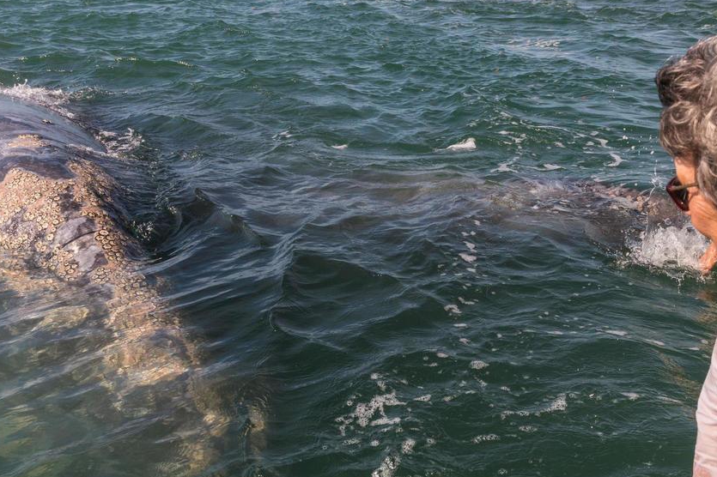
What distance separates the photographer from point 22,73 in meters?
15.2

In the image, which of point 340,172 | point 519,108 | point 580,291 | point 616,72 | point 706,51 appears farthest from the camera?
point 616,72

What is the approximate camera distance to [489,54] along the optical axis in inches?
662

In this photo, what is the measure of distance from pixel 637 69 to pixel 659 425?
11.9 metres

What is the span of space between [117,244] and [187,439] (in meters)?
2.73

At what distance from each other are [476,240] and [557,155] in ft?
10.5

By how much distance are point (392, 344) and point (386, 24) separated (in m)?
17.7

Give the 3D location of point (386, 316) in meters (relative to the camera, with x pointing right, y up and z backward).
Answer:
(0.21, -0.57, -5.92)

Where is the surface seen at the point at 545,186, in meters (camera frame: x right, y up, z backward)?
(2.03, 0.56, -8.69)

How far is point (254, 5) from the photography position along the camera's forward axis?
27728 millimetres

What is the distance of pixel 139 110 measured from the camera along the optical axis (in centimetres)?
1260

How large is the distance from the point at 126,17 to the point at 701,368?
70.5ft

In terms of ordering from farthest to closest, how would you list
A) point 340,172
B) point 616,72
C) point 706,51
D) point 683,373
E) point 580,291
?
point 616,72 > point 340,172 > point 580,291 > point 683,373 > point 706,51

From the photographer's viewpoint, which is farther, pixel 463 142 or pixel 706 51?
pixel 463 142

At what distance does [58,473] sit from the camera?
4.30 metres

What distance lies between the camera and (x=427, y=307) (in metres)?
6.05

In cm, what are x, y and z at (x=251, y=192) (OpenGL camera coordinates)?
(-113, 49, -880)

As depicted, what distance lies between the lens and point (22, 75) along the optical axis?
15005mm

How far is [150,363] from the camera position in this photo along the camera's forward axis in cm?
526

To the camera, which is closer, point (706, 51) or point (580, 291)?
point (706, 51)

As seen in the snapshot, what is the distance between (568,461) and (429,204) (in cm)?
434

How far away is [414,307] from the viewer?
6.04m

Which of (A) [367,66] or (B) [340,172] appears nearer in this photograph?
(B) [340,172]
